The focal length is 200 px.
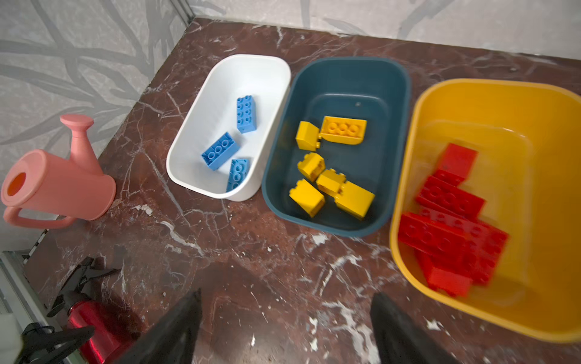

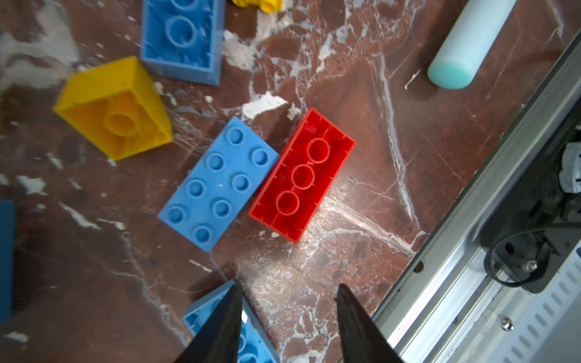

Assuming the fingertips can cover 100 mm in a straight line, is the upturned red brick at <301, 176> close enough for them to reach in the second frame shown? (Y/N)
Y
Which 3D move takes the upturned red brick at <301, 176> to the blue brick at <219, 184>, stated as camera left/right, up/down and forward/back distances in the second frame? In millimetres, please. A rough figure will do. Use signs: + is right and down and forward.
-45, 4, -9
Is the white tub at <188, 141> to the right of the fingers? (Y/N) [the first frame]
N
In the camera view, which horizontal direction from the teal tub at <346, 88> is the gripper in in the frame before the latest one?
left
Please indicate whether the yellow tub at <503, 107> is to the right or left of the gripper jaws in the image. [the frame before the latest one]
right
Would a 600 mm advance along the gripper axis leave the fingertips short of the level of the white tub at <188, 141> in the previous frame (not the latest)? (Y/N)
N
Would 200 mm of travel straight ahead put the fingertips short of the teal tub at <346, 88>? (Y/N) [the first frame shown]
Y
